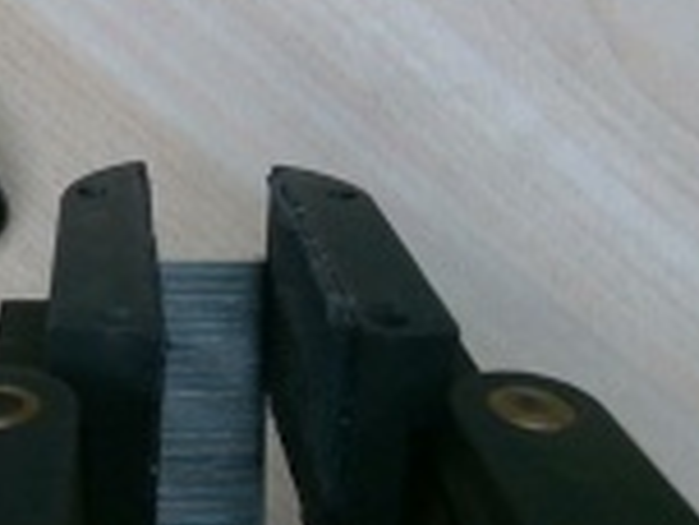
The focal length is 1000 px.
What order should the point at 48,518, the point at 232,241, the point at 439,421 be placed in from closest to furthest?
the point at 48,518 < the point at 439,421 < the point at 232,241

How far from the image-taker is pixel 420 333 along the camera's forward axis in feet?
0.26

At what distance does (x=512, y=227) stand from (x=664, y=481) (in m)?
0.08

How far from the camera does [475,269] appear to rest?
0.15 meters

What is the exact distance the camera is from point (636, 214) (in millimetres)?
154

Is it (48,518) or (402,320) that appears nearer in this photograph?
(48,518)

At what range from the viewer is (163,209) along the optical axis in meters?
0.14

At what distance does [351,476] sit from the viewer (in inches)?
3.16

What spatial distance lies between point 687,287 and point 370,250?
0.08 meters

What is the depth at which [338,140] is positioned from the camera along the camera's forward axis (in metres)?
0.15

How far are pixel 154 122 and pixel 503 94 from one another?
51 mm

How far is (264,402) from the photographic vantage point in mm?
102

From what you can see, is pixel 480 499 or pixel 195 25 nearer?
pixel 480 499

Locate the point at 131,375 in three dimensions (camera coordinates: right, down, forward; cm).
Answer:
(-1.7, 0.9, 7.6)

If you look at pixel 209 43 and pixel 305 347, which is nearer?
pixel 305 347

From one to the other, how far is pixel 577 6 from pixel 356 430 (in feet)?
0.32

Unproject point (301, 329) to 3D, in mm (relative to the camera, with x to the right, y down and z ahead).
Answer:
(-5, 6, 89)

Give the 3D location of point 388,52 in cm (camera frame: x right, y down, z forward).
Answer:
(0.5, -3.1, 15.1)

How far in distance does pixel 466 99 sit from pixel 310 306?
0.07 meters

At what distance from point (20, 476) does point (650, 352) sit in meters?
0.11

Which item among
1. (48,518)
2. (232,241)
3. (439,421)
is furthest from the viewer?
(232,241)

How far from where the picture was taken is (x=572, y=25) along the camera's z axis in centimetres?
15.6

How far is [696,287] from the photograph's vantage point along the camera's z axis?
0.506ft
